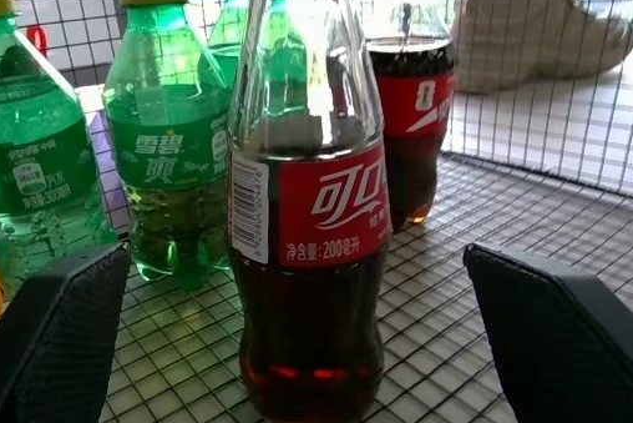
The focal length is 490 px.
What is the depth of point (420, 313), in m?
0.234
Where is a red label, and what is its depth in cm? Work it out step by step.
Location: (335, 207)
Edge pixels: (328, 161), (336, 263)
Span in pixels = sqrt((336 - 328)^2 + (263 - 161)^2) = 102 px
Actual span ≈ 3.1 cm
Depth = focal length * actual span / span in pixels = 490 * 3.1 / 102 = 14.9 cm
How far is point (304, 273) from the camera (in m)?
0.148
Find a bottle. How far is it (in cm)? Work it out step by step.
Location: (308, 185)
Edge pixels: (231, 179), (384, 179)
Span in pixels = 384 - 231 = 153 px
Actual span ≈ 4.6 cm
Depth = focal length * actual span / span in pixels = 490 * 4.6 / 153 = 14.7 cm
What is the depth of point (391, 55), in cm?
25.5
